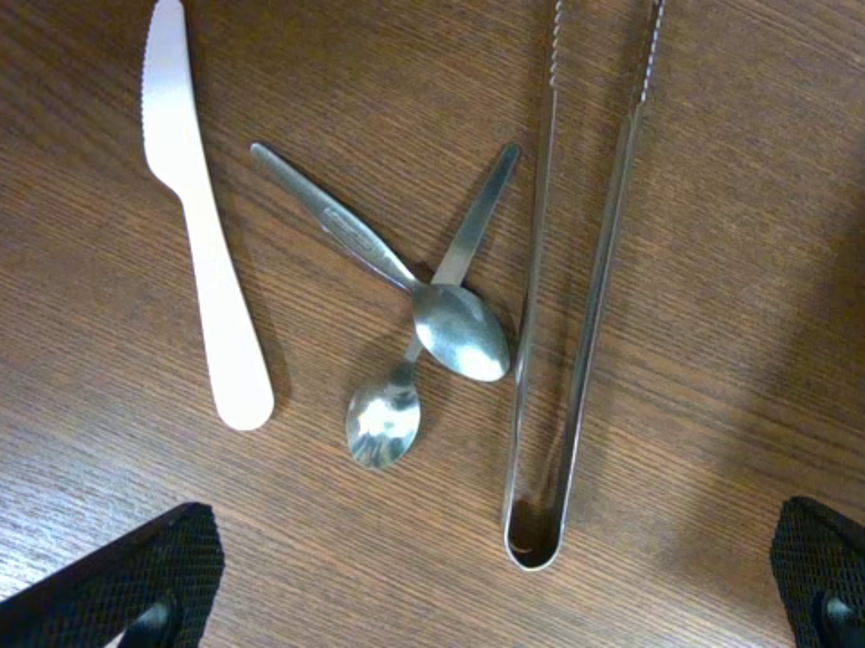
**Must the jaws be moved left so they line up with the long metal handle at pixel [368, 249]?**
yes

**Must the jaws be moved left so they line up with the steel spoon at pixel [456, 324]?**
yes

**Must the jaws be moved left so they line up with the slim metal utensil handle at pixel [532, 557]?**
no

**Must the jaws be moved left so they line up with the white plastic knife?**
yes

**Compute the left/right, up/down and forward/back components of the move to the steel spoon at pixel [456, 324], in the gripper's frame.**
left: 1.6 cm / down: 2.5 cm / forward: 12.8 cm

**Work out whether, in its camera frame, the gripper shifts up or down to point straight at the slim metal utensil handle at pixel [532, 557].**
down

